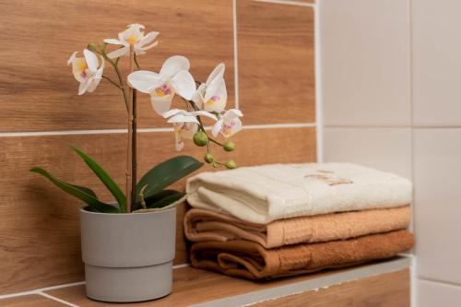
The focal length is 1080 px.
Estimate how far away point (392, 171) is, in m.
1.639
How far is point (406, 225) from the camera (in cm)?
160.7
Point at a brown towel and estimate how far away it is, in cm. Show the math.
Location: (293, 226)
Edges: (184, 230), (407, 222)
Span in pixels = sqrt((407 - 184)^2 + (230 - 222)^2) = 223 px
Physical span ≈ 31.1 cm
Distance from the camera = focal length * physical span / span in pixels = 1080 * 31.1 / 223 = 150.6 cm
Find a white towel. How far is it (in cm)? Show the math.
Location: (297, 191)
Edges: (188, 191), (411, 187)
Span in pixels = sqrt((411 - 188)^2 + (191 - 187)^2) = 223 px
Physical span ≈ 31.3 cm
Distance from the camera = focal length * physical span / span in pixels = 1080 * 31.3 / 223 = 151.6 cm
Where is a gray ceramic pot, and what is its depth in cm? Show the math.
Location: (128, 254)
Edges: (85, 268), (174, 240)
Span in pixels = sqrt((174 - 85)^2 + (268 - 240)^2) = 93 px
Physical span ≈ 11.8 cm
Distance from the camera = focal length * physical span / span in pixels = 1080 * 11.8 / 93 = 137.0 cm
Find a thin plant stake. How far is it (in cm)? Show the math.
Location: (130, 136)
Edges: (128, 212), (132, 44)
Span in pixels = sqrt((132 - 128)^2 + (212 - 44)^2) = 168 px
Physical span ≈ 21.2 cm
Distance from the camera = focal length * physical span / span in pixels = 1080 * 21.2 / 168 = 136.3 cm
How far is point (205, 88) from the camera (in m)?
1.364
